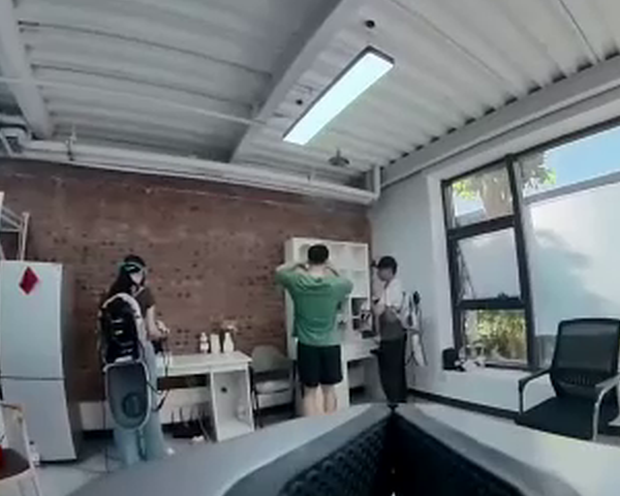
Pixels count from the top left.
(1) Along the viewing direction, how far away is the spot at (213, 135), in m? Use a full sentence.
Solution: The range from the camera to the spot at (213, 135) is 3.12 meters.
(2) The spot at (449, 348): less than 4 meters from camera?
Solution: yes
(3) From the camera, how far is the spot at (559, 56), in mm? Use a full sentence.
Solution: Measured from the camera, the spot at (559, 56) is 1574 millimeters away.
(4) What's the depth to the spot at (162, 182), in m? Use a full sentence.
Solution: Seen from the camera, the spot at (162, 182) lies at a depth of 3.09 meters.
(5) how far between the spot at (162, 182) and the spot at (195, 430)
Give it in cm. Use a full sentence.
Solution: In the real scene, the spot at (162, 182) and the spot at (195, 430) are separated by 234 centimeters, point to point.
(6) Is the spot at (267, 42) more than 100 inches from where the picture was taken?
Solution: no
